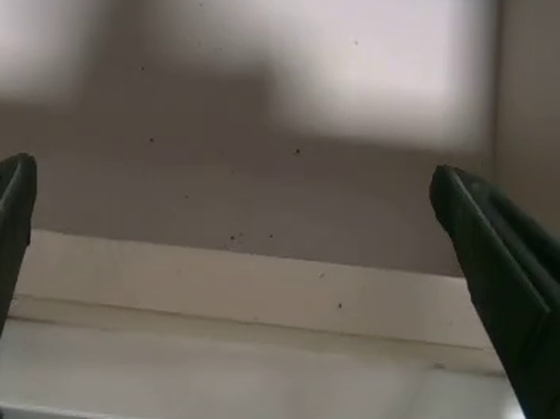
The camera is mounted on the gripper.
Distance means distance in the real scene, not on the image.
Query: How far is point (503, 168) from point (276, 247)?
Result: 13.5 centimetres.
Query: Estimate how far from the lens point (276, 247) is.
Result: 29.1 centimetres.
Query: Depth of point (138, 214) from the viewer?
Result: 28.7 centimetres.
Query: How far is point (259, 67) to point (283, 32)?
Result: 2.7 centimetres.
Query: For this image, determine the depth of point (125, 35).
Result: 29.7 centimetres.
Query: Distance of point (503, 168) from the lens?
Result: 31.3 centimetres.
